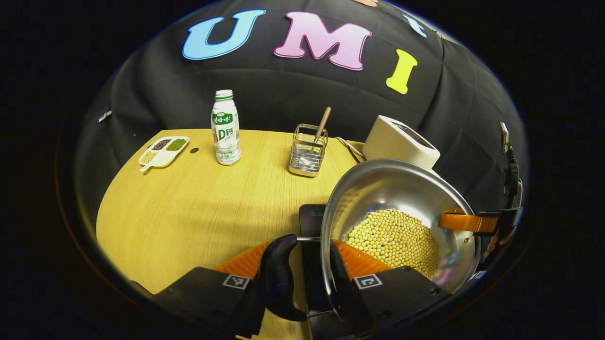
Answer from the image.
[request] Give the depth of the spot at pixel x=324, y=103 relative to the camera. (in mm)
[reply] 559 mm.
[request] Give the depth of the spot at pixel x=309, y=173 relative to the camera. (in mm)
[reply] 349 mm.
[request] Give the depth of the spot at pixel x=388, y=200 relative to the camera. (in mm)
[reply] 225 mm.
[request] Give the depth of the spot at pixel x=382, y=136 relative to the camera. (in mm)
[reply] 376 mm.
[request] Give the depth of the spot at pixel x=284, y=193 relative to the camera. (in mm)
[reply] 310 mm.
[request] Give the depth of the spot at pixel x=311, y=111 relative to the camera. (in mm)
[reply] 579 mm.
